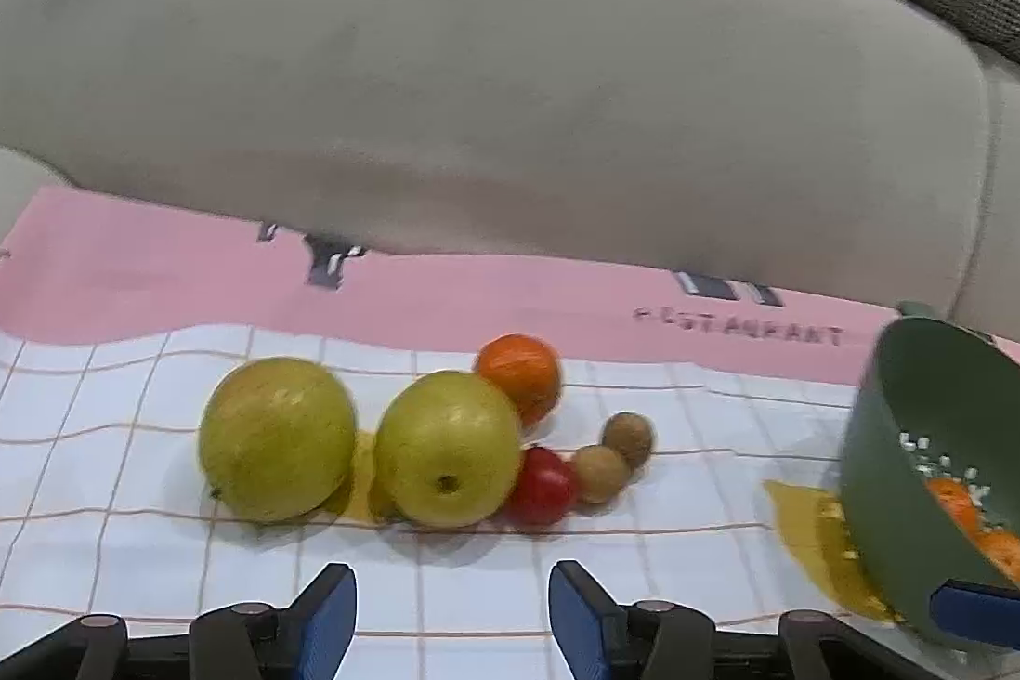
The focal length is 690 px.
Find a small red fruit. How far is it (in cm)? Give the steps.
Position in the image: (542, 495)
Endpoints: (531, 526), (558, 454)
Size in the image = √((558 - 531)² + (526 - 454)²) = 77 px
Physical size ≈ 3.3 cm
Distance from the camera = focal length · physical size / size in the image = 690 · 3.3 / 77 = 29.6 cm
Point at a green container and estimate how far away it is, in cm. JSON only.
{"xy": [935, 377], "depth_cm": 34.0}
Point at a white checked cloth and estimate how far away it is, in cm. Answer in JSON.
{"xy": [42, 490], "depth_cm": 28.3}
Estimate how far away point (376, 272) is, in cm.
40.7
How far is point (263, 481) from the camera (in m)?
0.253
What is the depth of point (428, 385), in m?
0.270
